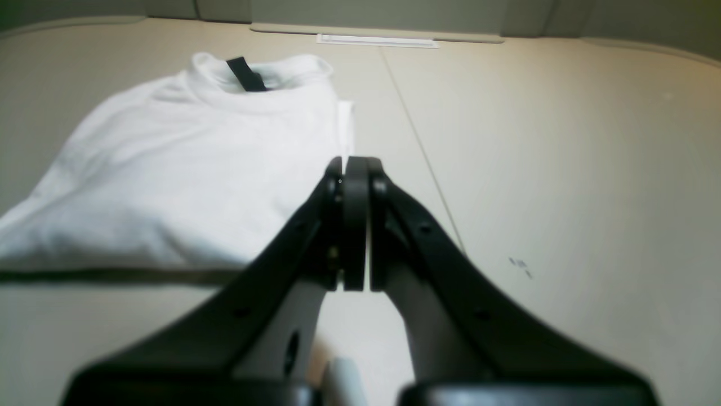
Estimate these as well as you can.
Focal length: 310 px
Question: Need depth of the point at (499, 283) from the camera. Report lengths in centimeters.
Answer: 20.1 cm

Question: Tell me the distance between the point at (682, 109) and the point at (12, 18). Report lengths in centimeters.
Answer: 110.2 cm

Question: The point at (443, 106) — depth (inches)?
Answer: 15.8 in

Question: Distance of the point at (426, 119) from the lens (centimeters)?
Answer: 36.8 cm

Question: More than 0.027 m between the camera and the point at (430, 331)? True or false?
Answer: true

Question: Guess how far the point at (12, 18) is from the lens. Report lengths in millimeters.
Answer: 514 mm

